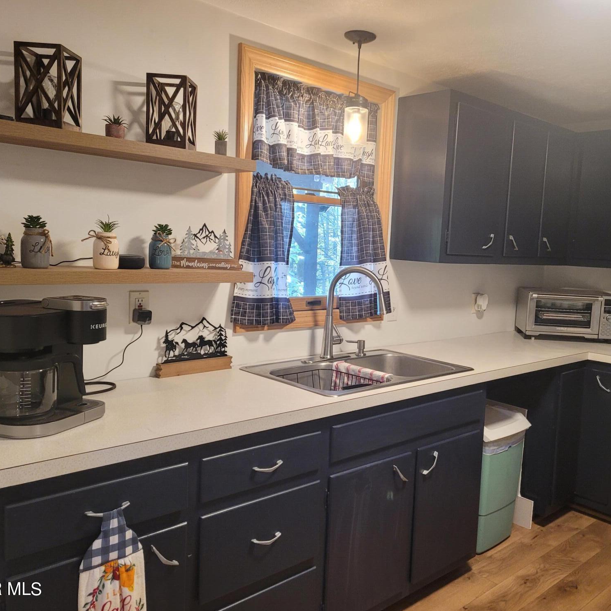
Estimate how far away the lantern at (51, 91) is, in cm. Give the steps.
Edge pixels: (49, 43), (49, 127)
True size: about 23.8 cm
Apparent size = 127 - 43 = 84 px
Focal length: about 620 px
Distance = focal length * true size / apparent size = 620 * 23.8 / 84 = 175.7 cm
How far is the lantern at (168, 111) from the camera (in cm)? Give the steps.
Edge pixels: (172, 74), (172, 147)
True size: about 24.5 cm
Apparent size = 147 - 74 = 73 px
Distance = focal length * true size / apparent size = 620 * 24.5 / 73 = 208.1 cm
